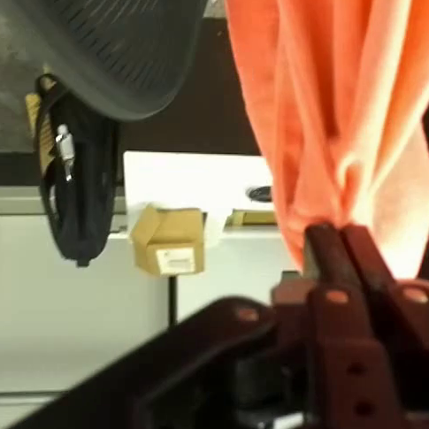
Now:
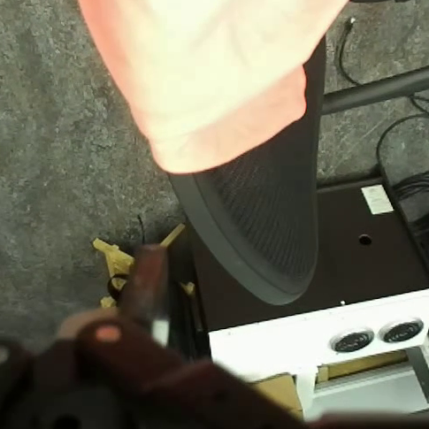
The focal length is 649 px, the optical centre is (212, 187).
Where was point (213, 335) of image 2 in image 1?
[127, 154]
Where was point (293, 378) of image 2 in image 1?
[203, 215]
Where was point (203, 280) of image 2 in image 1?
hidden
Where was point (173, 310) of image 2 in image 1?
[95, 123]
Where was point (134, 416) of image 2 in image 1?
on the gripper
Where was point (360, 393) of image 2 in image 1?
[273, 243]
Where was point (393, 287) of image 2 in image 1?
hidden
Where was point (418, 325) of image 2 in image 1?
hidden
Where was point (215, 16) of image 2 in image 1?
out of view
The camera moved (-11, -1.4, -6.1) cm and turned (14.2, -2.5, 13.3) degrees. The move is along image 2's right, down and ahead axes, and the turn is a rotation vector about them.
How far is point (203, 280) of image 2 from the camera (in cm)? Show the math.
In image 1: hidden, so can't triangulate
Estimated depth ≈ 169.9 cm
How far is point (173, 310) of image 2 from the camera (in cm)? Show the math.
In image 1: (95, 123)
Lens distortion: small
With the camera's turn undone = (95, 123) rotated by (-14.2, 2.5, -13.3) degrees = (130, 309)
Disparity in x = 130 - 173 = -43 px
Pixels from centre = 130 - 212 = -82 px
Depth = (focal length · move right - pixels from centre · move ahead) / disparity = (649 · (-11) - (-82) · (-6.1)) / (-43) = (-7139 - 500.2) / (-43) = -7639.2 / (-43) = 177.7 cm
